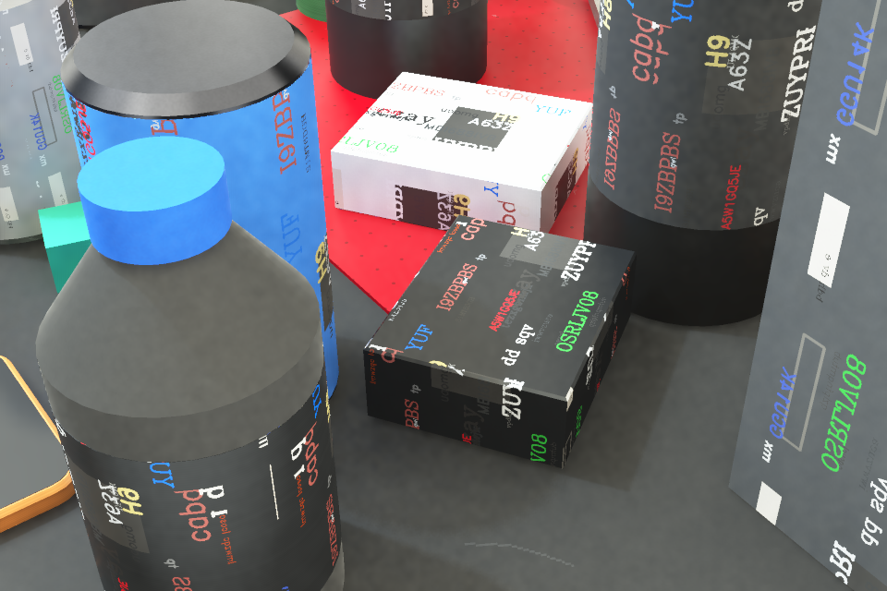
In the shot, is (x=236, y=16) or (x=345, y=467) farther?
(x=345, y=467)

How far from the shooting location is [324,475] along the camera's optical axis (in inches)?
11.20

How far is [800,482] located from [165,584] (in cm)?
16.8

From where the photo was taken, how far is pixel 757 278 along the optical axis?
15.63 inches

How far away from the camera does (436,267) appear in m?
0.39

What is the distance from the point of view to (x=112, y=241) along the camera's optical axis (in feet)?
0.78

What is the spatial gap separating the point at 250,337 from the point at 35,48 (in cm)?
21.5

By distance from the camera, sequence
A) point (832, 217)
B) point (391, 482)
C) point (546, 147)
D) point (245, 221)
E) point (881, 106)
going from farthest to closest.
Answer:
point (546, 147) > point (391, 482) > point (245, 221) > point (832, 217) > point (881, 106)

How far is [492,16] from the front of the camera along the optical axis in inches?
24.13

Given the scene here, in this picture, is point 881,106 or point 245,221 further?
point 245,221

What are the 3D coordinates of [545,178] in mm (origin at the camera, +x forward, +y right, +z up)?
(431, 38, 43)

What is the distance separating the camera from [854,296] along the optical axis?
0.28m

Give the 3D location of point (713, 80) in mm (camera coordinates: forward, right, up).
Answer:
(349, 81, 64)

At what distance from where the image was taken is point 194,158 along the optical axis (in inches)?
9.71

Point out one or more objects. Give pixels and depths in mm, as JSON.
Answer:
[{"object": "box", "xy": [462, 154], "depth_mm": 445}]

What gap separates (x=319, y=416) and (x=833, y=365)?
0.13 m

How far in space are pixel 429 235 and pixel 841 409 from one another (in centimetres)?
19.6

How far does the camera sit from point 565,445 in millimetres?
345
